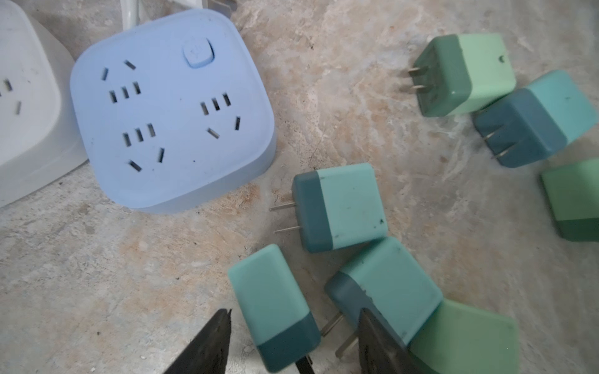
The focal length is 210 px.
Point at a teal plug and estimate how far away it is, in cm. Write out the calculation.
Pixel: (275, 307)
Edge pixels: (245, 321), (302, 294)
Size in pixels = √((302 - 245)² + (321 - 294)²) = 63 px
Actual size ≈ 2.6 cm
Distance = focal length · actual size / size in pixels = 210 · 2.6 / 63 = 8.7 cm
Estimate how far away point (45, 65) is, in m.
0.115
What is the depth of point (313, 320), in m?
0.092
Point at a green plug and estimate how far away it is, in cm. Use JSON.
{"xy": [467, 337], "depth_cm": 10.5}
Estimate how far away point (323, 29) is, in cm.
15.9
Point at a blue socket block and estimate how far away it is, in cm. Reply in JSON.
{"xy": [171, 110], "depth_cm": 11.2}
